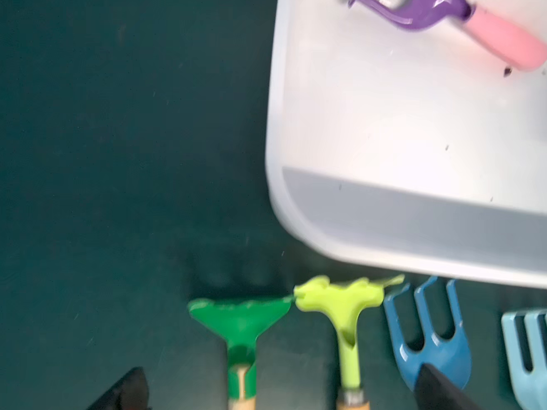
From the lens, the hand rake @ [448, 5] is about 231 millimetres away.
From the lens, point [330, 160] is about 224 millimetres away.
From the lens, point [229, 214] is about 209 millimetres away.
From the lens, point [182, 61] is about 218 millimetres away.
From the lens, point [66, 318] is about 183 millimetres away.
